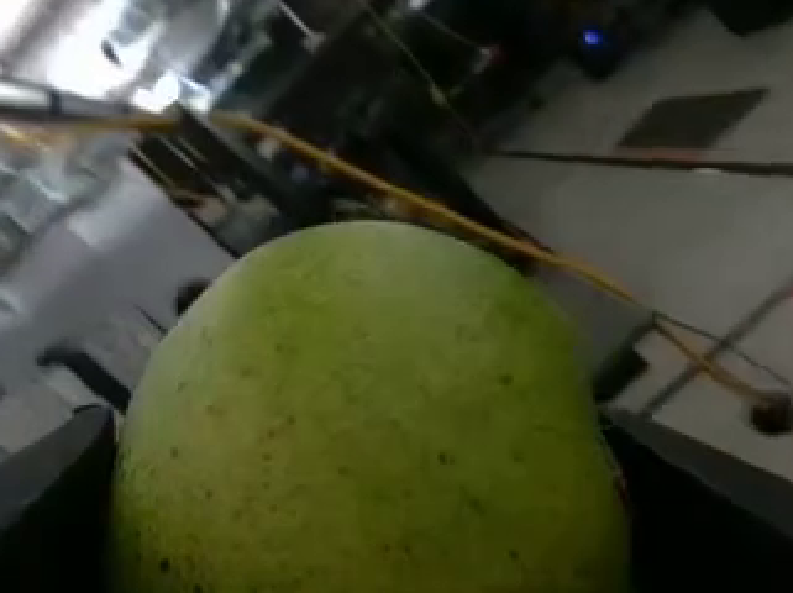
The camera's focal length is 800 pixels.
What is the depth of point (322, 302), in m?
0.087
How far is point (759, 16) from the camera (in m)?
4.246
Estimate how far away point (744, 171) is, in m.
3.206
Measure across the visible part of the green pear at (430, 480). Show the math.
Real span ~ 5.5 cm
Edge pixels: (114, 480), (621, 480)
Span in pixels = 621 - 114 = 507 px
